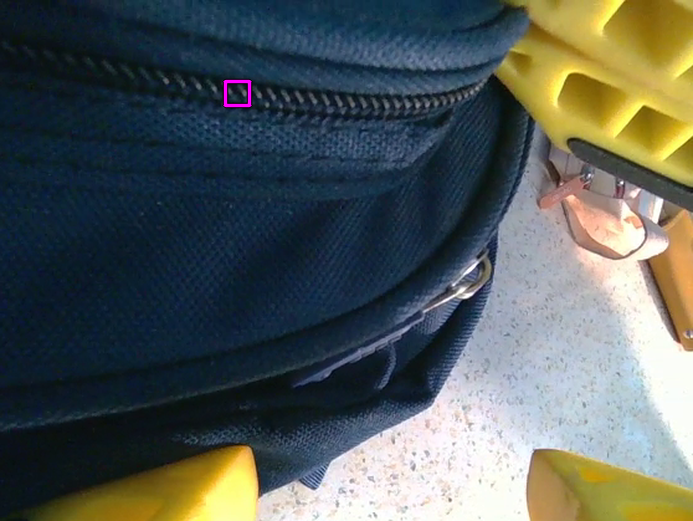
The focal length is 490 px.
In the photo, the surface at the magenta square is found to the left of the gripper.
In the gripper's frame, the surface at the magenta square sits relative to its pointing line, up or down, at 6.9cm up.
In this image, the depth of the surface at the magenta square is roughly 5.5cm.
